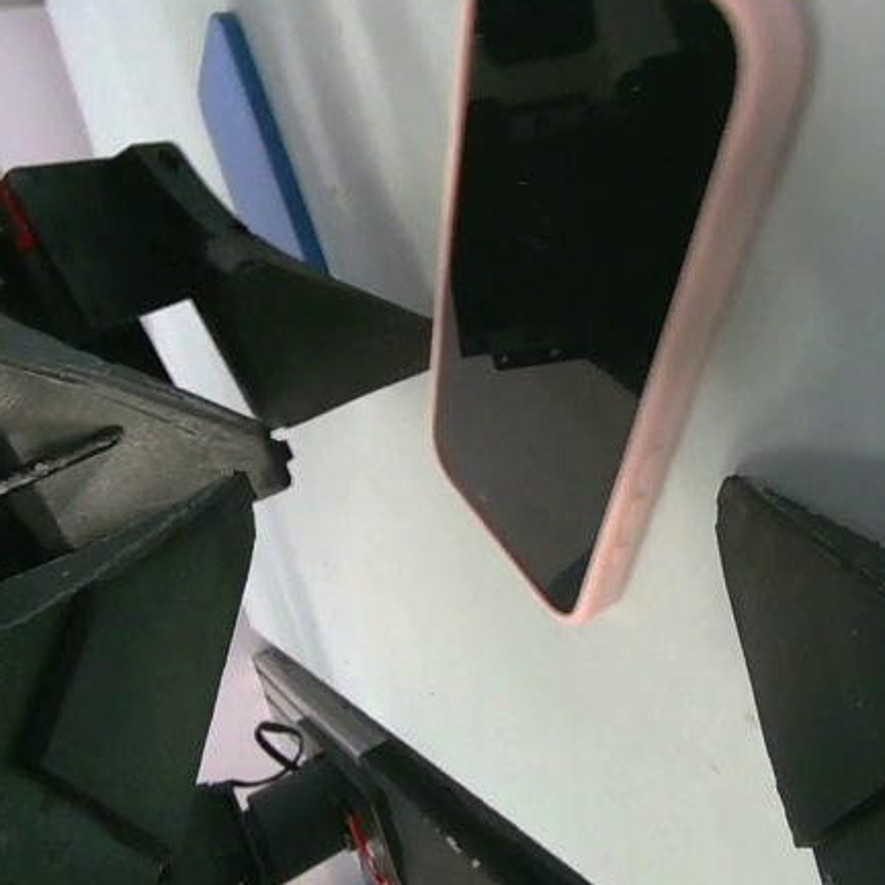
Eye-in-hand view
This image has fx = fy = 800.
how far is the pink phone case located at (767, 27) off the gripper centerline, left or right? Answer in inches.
Right by 1.5 in.

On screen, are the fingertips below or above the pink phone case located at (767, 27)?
Below.

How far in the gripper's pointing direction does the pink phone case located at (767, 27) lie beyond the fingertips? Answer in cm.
2.6 cm.

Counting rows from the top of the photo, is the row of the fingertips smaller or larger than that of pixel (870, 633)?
Smaller.

